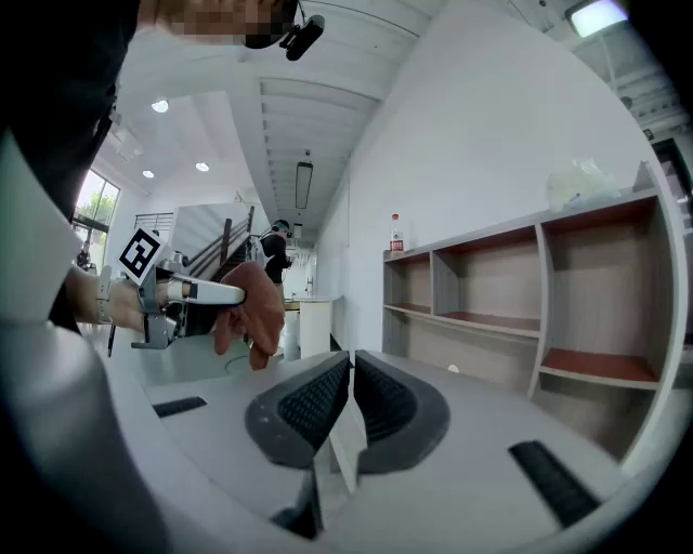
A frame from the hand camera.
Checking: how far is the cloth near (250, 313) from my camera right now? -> 21.0 cm
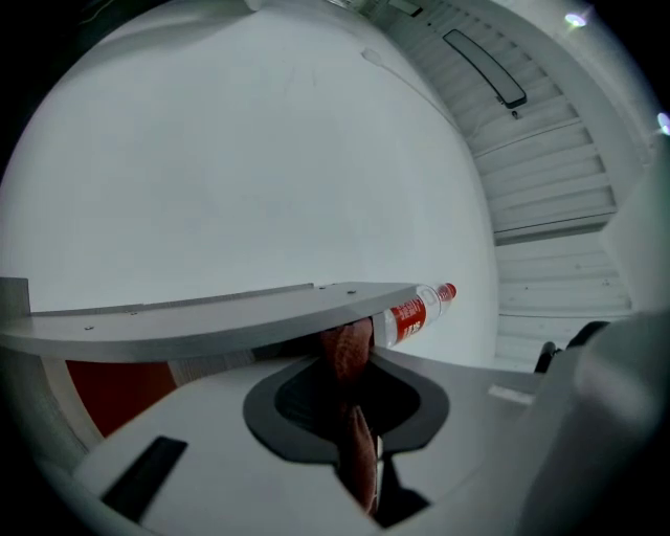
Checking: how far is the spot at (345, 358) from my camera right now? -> 8.4 cm
